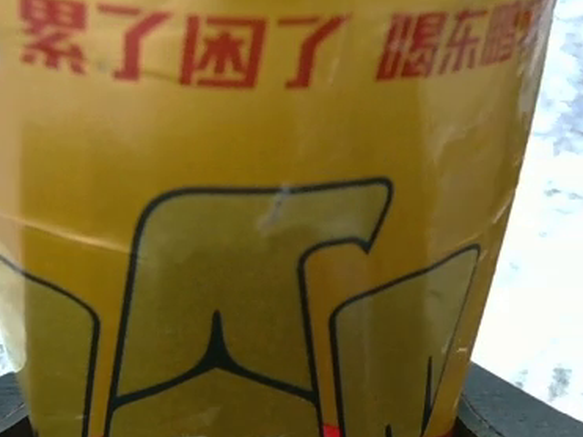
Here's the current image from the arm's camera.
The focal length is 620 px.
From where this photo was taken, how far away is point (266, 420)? 6.7 cm or so.
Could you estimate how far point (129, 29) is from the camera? Estimated at 5.0 cm.
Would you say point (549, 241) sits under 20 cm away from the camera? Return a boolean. False
